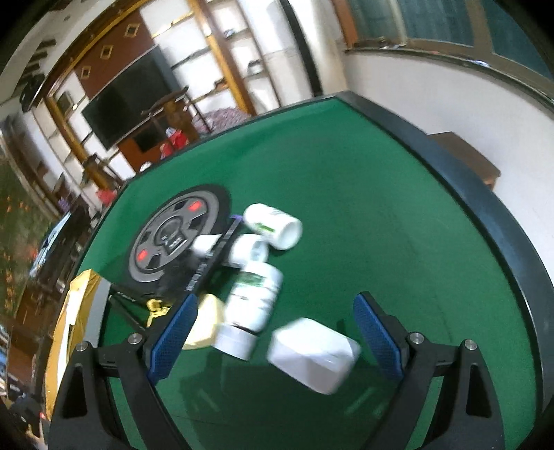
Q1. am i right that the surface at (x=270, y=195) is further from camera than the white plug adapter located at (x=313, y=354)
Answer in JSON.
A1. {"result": true}

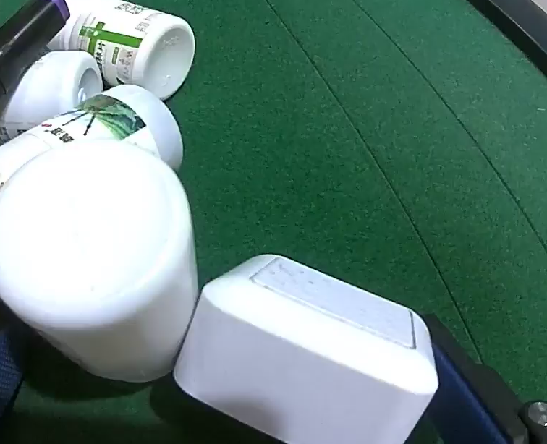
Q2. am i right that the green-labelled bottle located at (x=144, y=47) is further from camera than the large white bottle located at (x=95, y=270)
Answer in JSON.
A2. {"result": true}

